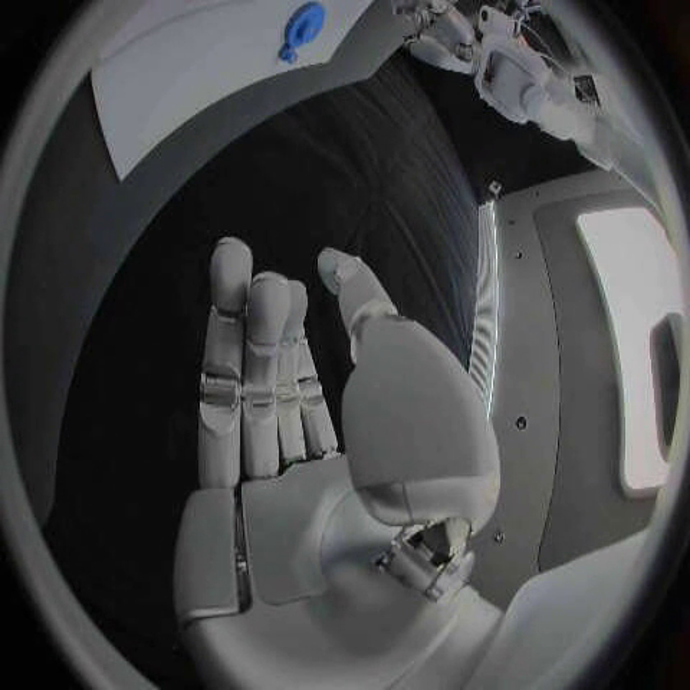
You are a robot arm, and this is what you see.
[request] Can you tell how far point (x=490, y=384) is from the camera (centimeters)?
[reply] 111.3
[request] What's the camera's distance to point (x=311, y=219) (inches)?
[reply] 24.2
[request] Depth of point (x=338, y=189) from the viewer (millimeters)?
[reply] 693
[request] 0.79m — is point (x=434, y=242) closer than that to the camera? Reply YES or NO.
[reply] NO
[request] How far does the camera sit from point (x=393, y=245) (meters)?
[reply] 0.868
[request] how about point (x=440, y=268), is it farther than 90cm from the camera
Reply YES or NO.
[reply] YES
